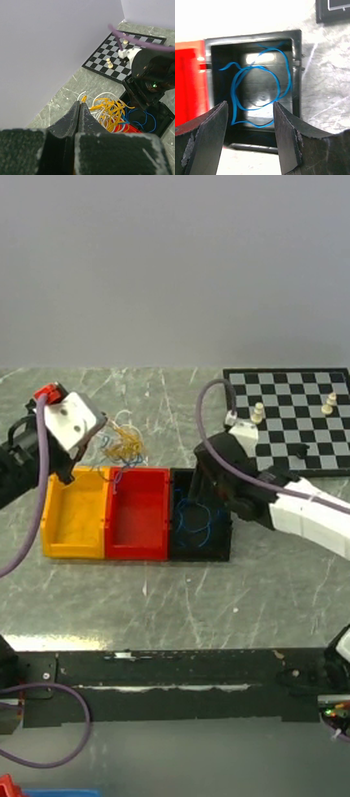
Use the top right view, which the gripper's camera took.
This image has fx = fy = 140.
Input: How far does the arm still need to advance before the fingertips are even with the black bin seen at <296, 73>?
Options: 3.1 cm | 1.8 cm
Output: 3.1 cm
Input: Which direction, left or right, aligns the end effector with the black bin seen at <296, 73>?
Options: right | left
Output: right
